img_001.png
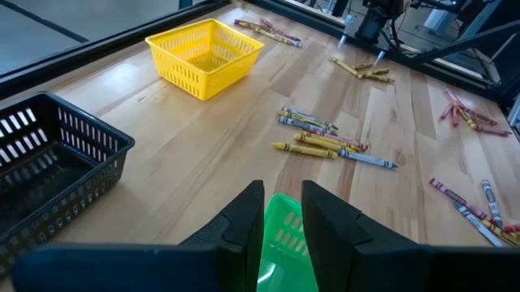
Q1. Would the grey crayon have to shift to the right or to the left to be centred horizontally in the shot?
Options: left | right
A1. left

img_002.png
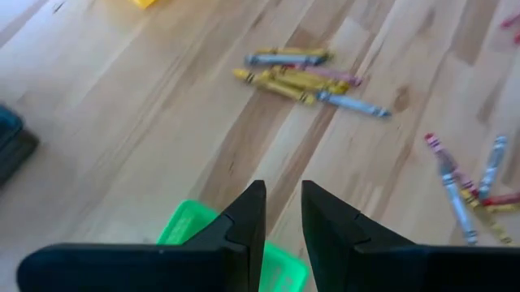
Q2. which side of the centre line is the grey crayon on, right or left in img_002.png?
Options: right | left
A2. right

